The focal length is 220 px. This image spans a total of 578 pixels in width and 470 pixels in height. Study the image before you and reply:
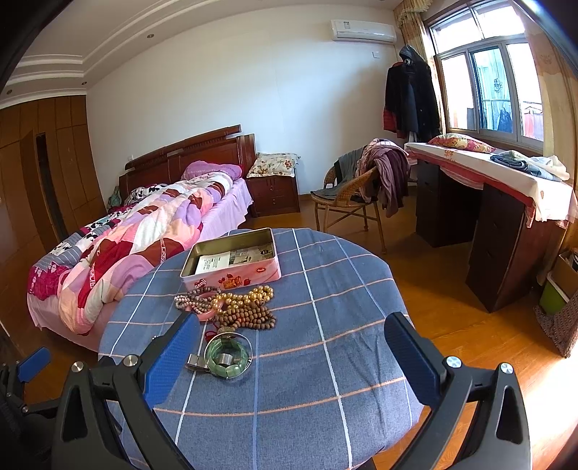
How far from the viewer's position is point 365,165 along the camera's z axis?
3.833 feet

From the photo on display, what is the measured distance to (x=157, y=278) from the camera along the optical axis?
467 millimetres

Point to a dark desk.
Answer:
[499, 217]

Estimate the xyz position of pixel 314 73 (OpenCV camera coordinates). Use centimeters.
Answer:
(27.0, -202.8, 197.1)

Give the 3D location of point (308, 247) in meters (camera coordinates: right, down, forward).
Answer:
(0.039, -0.004, 0.502)

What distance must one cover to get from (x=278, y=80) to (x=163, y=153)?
5.459 ft

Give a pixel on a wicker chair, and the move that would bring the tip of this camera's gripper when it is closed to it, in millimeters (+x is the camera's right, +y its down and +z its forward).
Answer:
(350,203), offset (368, -321, 1197)

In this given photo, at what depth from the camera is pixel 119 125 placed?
6.987 feet

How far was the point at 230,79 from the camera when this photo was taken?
1.99 metres

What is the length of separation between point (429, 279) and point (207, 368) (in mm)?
1337

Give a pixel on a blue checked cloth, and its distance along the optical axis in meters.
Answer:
[325,362], 0.245 meters

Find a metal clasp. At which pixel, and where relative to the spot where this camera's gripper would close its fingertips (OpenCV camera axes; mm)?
(228, 356), offset (-83, 102, 124)

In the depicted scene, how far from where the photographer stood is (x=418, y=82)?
143.5 centimetres

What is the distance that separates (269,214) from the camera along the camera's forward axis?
2.40 metres

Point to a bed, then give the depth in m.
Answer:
(126, 239), 0.879 m

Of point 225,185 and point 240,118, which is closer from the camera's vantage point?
point 225,185

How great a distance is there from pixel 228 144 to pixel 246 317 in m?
2.36

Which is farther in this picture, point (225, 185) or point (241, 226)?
point (241, 226)

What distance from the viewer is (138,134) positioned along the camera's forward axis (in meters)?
2.23

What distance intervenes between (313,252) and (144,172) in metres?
2.87

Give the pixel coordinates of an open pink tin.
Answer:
(231, 266)

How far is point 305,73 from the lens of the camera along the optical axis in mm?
1974

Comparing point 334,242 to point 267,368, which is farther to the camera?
point 334,242
